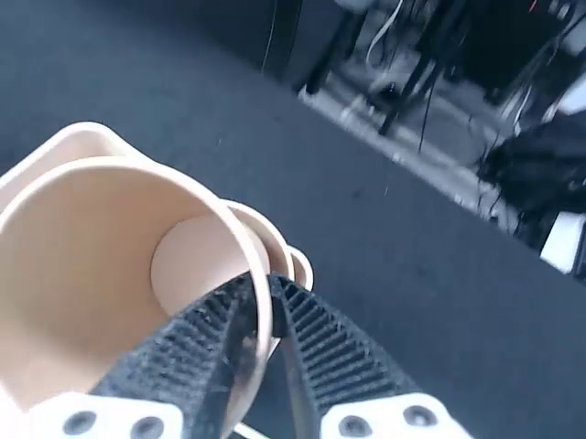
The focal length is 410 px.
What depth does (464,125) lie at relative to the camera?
4.718ft

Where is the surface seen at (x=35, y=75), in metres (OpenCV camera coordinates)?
(-0.235, -0.129, 0.388)

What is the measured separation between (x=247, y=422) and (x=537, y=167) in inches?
40.78

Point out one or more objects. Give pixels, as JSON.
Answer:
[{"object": "paper cup", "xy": [110, 266]}]

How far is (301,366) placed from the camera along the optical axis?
0.304 ft

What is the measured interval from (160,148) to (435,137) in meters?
1.21

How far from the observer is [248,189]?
373mm

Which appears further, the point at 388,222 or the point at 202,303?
the point at 388,222

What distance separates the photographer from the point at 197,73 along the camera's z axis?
416 millimetres

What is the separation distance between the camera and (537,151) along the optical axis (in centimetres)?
105.7

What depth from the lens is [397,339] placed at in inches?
13.32

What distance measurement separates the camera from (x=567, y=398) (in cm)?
33.6

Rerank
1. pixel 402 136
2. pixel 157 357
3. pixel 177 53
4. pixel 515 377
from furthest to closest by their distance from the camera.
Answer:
pixel 402 136, pixel 177 53, pixel 515 377, pixel 157 357

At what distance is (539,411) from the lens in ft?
1.08

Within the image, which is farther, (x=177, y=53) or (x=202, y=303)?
(x=177, y=53)

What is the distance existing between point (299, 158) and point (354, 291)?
13.3 cm

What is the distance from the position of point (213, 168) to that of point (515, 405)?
317 millimetres

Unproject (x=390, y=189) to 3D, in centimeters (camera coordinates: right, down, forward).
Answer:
(9.7, -2.2, 39.3)
